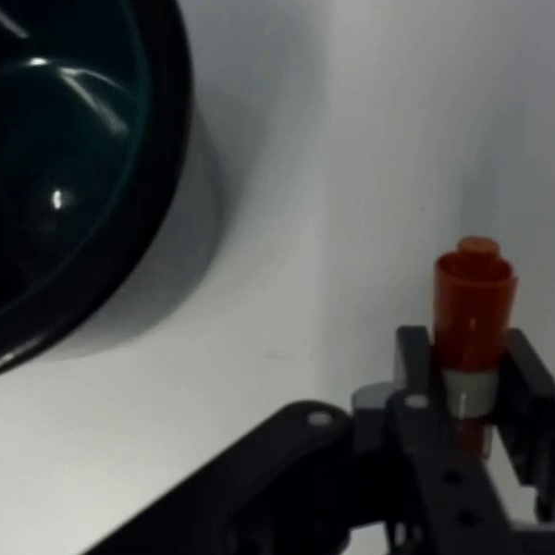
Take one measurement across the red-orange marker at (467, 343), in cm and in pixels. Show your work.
Actual size ~ 1.5 cm
Endpoints: (435, 338), (502, 350)
Size in pixels = sqrt((502 - 435)**2 + (350 - 338)**2) = 68 px
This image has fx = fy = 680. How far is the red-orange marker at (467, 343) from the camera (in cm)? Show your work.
Distance from the camera = focal length * actual size / size in pixels = 680 * 1.5 / 68 = 15.0 cm
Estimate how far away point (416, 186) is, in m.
0.220
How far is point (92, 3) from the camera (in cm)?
16.5
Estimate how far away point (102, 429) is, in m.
0.210
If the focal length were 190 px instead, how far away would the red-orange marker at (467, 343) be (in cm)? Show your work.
Distance from the camera = focal length * actual size / size in pixels = 190 * 1.5 / 68 = 4.2 cm
